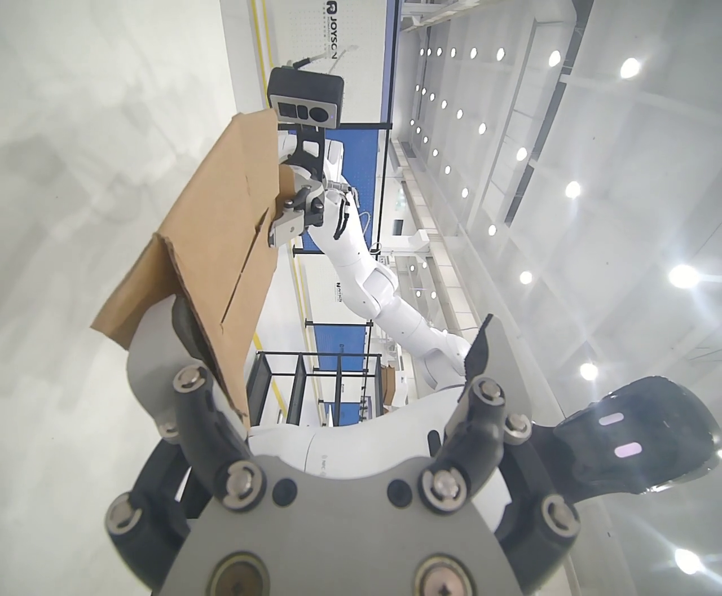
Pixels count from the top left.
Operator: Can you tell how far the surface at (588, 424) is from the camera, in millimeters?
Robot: 440 millimeters
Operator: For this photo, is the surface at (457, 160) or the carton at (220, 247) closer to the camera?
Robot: the carton at (220, 247)
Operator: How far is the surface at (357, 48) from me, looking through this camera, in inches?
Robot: 87.2 inches
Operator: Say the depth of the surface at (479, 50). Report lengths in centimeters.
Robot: 508.0 centimeters
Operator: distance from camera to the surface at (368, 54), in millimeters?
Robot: 2237 millimeters
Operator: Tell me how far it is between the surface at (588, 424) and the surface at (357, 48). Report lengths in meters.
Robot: 3.005 meters
